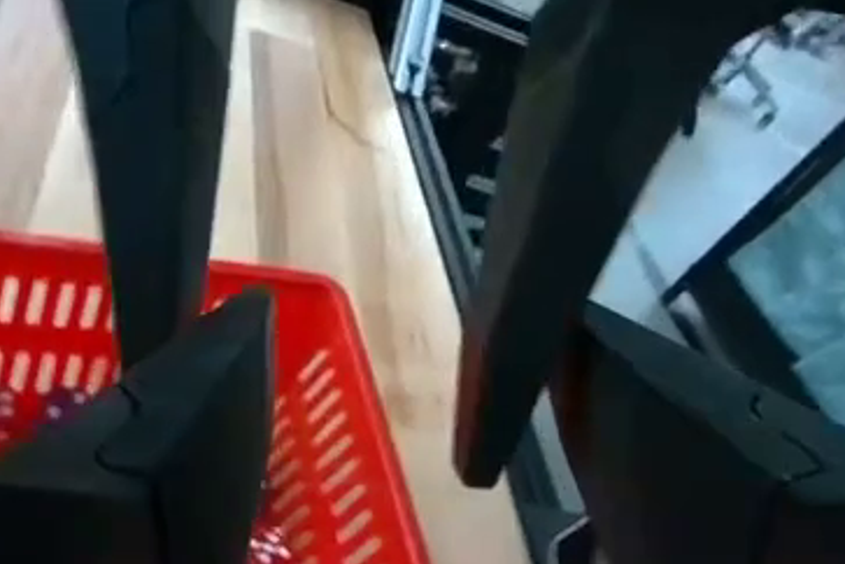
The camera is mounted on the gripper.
- left/right distance from the fingertips to the red basket at column 12, row 308
In centimeters, please. Format: JSON Positive means left.
- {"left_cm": 9.7}
- Work out how far the red basket at column 12, row 308 is from the camera's viewpoint. In centimeters, please. Format: JSON
- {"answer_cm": 19.9}
